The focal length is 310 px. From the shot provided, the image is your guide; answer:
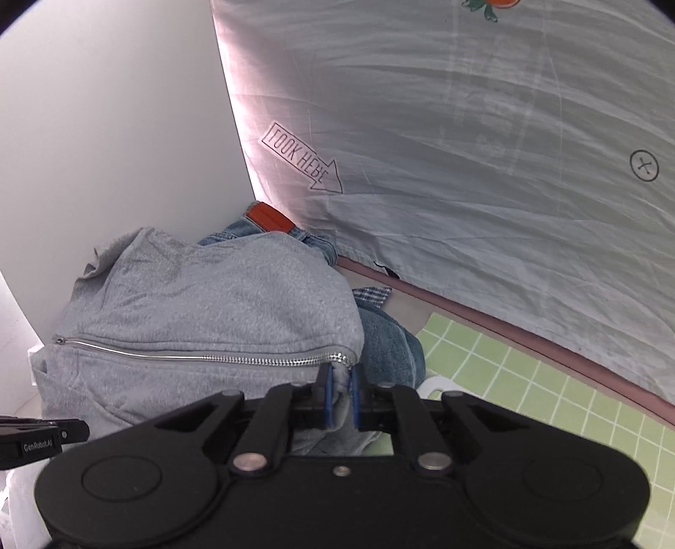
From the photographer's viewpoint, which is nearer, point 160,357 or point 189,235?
point 160,357

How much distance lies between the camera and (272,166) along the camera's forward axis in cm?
45.2

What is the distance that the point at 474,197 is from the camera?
0.30m

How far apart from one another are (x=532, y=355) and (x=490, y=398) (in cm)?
8.0

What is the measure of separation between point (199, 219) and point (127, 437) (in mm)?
403

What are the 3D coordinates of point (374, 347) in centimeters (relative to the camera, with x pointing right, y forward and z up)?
(3.5, 28.5, -6.7)

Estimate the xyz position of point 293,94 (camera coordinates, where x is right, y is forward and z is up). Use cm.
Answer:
(-5.8, 35.9, 23.4)

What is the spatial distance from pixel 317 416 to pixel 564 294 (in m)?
0.31

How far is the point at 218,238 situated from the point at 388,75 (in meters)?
0.29

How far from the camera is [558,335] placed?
278 mm

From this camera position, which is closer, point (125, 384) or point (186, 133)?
point (125, 384)

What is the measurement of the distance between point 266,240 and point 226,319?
12.8 centimetres

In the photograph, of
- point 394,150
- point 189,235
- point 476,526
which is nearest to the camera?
point 476,526

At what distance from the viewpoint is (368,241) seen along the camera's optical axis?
43.1cm

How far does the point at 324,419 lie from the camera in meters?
0.09

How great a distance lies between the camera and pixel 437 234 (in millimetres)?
361

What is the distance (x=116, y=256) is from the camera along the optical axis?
12.32 inches

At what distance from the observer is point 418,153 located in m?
0.32

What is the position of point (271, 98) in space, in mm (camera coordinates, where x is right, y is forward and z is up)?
(-93, 384, 245)

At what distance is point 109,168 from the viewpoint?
0.30 metres

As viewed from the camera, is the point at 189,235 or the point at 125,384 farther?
the point at 189,235

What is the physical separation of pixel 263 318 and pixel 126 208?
0.874ft

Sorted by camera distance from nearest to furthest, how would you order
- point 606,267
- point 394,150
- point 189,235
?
point 606,267
point 394,150
point 189,235
